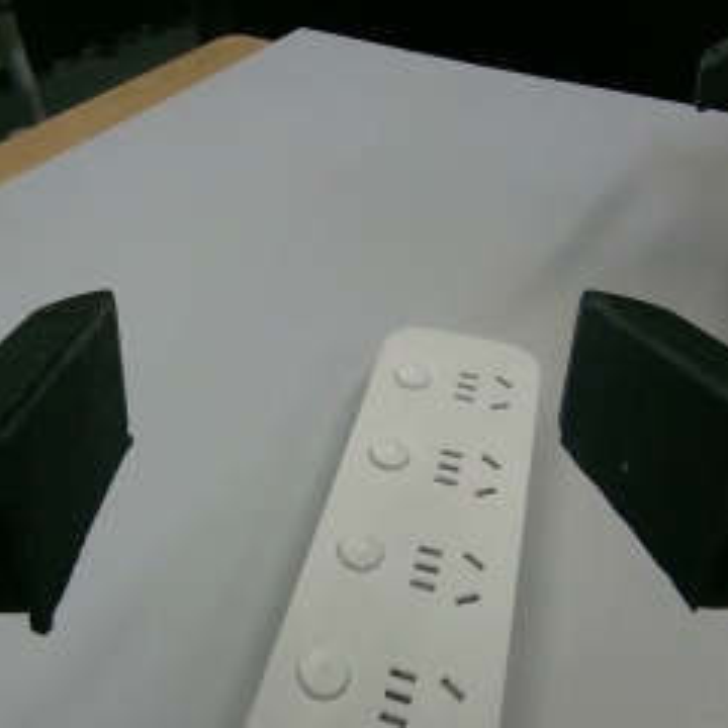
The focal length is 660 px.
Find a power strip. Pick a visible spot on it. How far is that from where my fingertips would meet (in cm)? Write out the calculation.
Where the fingertips would meet: at (329, 335), depth ≈ 10.8 cm
Power strip: at (386, 659), depth ≈ 19.6 cm
Ahead = object depth - fingertip depth = 19.6 - 10.8 = 8.8 cm
Right of the fingertips ≈ 2.1 cm
Down from the fingertips ≈ 9.3 cm
Total distance = sqrt(ahead^2 + right^2 + down^2) = sqrt(8.8^2 + 2.1^2 + 9.3^2) = 13.0 cm
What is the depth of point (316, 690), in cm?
19.1
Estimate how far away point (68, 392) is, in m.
0.086
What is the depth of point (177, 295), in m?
0.374
